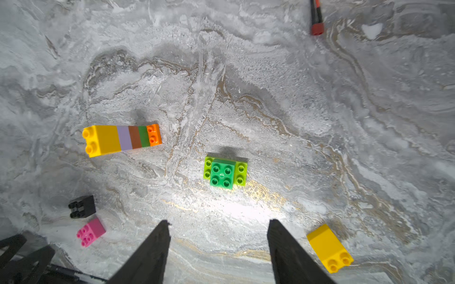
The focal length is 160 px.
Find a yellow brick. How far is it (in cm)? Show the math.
Location: (334, 255)
Edges: (318, 257), (339, 241)
Span in pixels = sqrt((339 - 318)^2 + (257 - 241)^2) = 26 px
Physical span: about 3.1 cm
Depth = focal length * physical span / span in pixels = 160 * 3.1 / 26 = 19.1 cm
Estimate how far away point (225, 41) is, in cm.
23.6
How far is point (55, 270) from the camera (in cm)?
32.7
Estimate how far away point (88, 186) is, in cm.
30.2
